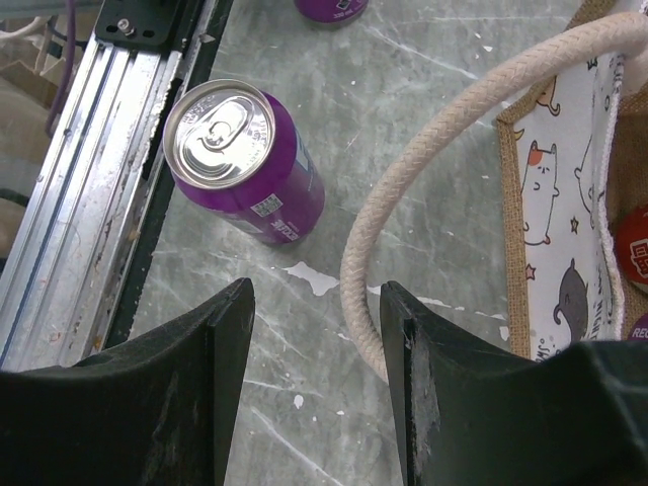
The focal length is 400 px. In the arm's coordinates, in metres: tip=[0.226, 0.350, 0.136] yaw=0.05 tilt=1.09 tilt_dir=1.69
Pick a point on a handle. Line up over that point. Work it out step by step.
Handle: pixel (405, 172)
Going straight down, the gripper lands at: (352, 301)
Gap right in the image ≈ 0.031 m
Gap up in the image ≈ 0.033 m
Image right, in the arm's axes = (cos(yaw), sin(yaw)) = (cos(0.05), sin(0.05)) = (0.999, 0.050)
Image up, in the arm's axes = (-sin(yaw), cos(yaw)) = (-0.050, 0.999)
Move = gap right × image right + gap up × image up = 0.031 × (0.999, 0.050) + 0.033 × (-0.050, 0.999) = (0.029, 0.035) m
Target = tip + move = (0.226, 0.350) + (0.029, 0.035) = (0.255, 0.385) m
Length of the move = √(0.029² + 0.035²) = 0.045 m
Lined up before moving (within 0.02 m)? 0.045 ≥ 0.02, so no
